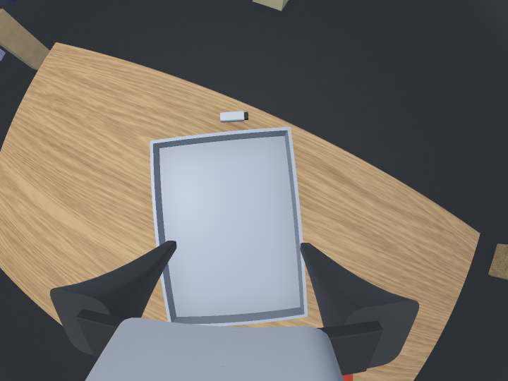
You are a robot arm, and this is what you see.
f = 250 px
Across and up/down, how far is the plug from where the TCP is pointing? Move the gripper 2.1 cm to the left and 9.7 cm up.
How far sideways must you move the gripper to be aligned with the tray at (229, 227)? My estimate is 2.6 cm to the left.
how much to move the arm left or right and up or down so it lines up with the spot at (269, 290) Slide 3.4 cm to the right and 16.5 cm down.
Required end-effector translation to the spot at (209, 123)? The spot at (209, 123) is 6.1 cm to the left, 8.7 cm up and 26.1 cm forward.
